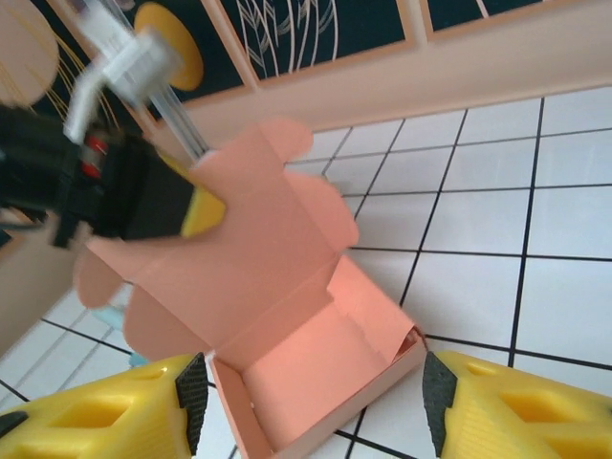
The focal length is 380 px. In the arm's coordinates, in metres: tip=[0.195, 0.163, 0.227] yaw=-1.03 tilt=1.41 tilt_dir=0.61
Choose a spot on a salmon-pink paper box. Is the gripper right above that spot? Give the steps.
Salmon-pink paper box: at (262, 291)
Going straight down, the gripper lands: below the image
Error right in the image ~ -0.098 m
Error up in the image ~ 0.177 m
Image right, in the arm's axes = (cos(yaw), sin(yaw)) = (cos(-1.03), sin(-1.03)) = (0.515, -0.857)
Image up, in the arm's axes = (-sin(yaw), cos(yaw)) = (0.857, 0.515)
Move = error right * image right + error up * image up = -0.098 * (0.515, -0.857) + 0.177 * (0.857, 0.515) = (0.101, 0.175) m
Target = tip + move = (0.195, 0.163) + (0.101, 0.175) = (0.296, 0.338) m
Length of the move = sqrt(0.101**2 + 0.175**2) = 0.202 m
Lined up (within 0.02 m)? 0.202 >= 0.02, so no
